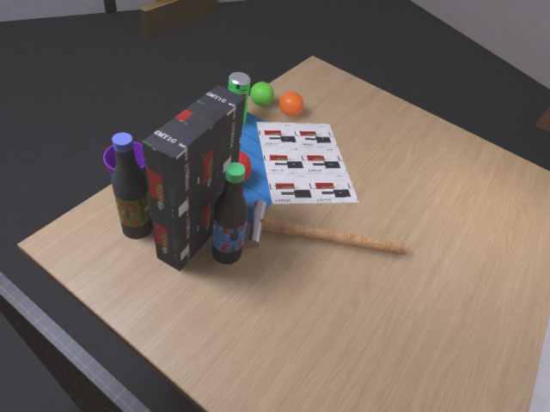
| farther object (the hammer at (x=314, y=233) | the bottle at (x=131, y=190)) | The hammer |
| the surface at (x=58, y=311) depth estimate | 148.2cm |
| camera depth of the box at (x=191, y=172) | 59.7cm |
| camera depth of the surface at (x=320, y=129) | 110.7cm |
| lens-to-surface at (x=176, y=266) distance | 74.1cm |
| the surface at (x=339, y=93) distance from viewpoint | 124.5cm |
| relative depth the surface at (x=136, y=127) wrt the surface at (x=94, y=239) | 144.9cm |
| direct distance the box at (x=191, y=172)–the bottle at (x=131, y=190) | 14.7cm |
